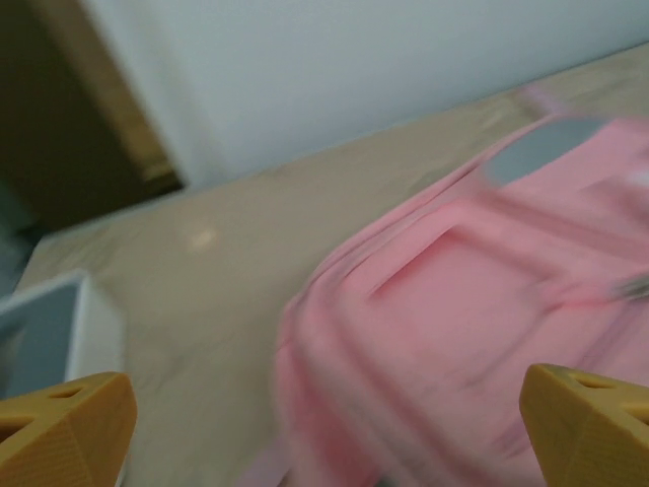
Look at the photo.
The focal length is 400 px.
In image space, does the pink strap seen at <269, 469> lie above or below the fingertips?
below

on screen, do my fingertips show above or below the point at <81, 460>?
above

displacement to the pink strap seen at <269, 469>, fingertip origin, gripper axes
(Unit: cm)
3.5 cm left; 15.8 cm down; 8.7 cm forward

